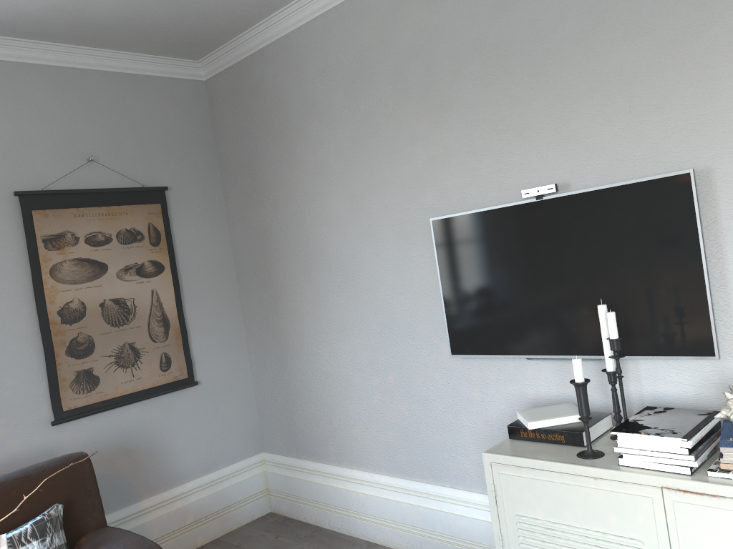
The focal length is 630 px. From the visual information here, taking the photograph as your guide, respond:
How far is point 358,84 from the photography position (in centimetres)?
298

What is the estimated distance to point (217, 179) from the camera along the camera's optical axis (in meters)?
3.85

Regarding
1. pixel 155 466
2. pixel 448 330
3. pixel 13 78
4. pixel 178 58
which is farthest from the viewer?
pixel 178 58

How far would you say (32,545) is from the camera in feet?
7.35

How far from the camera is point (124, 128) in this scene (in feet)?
11.4

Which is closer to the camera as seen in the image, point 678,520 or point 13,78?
point 678,520

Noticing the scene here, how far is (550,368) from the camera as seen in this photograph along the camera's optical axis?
2.46m

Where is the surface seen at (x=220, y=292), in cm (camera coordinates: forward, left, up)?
(380, 87, -13)

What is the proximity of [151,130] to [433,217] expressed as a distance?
5.89ft

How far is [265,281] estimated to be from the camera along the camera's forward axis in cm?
368

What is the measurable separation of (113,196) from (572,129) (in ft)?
7.64

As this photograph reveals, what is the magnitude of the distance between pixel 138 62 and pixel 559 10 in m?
2.33

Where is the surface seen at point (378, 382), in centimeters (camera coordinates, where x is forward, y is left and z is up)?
(313, -6, -55)

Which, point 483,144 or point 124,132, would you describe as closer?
point 483,144

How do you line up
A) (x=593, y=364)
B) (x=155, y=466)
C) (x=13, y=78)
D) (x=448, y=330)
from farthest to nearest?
(x=155, y=466), (x=13, y=78), (x=448, y=330), (x=593, y=364)

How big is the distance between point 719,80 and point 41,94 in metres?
2.99

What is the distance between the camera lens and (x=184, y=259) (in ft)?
12.0

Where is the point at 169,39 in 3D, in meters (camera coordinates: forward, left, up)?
(3.35, 1.04, 1.22)

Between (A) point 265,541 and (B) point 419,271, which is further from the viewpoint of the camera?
(A) point 265,541

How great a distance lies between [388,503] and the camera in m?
3.13

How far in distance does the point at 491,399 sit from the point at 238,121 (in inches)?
84.2

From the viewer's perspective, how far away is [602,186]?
2.19m

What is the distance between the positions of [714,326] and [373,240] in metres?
1.52
